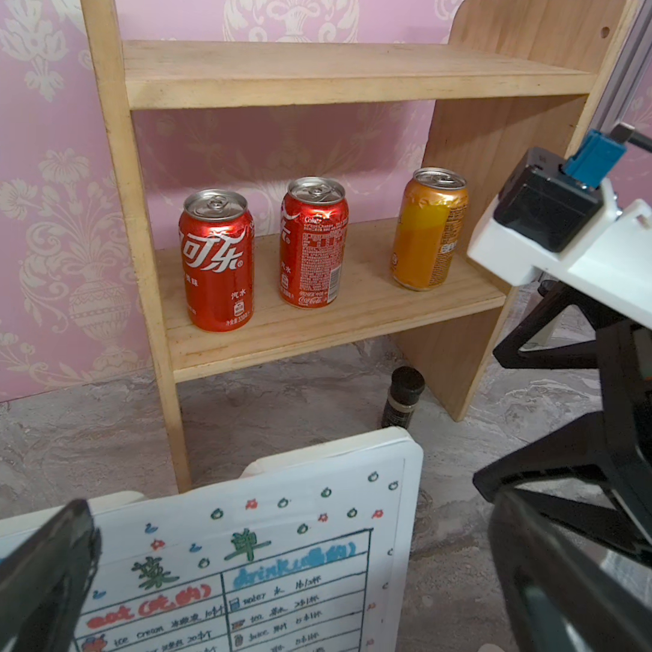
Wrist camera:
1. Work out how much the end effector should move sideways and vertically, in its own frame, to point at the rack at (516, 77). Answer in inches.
Right: 6.8 in and up: 3.2 in
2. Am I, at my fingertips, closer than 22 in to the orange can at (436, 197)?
Yes
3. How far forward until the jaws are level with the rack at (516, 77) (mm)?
285 mm
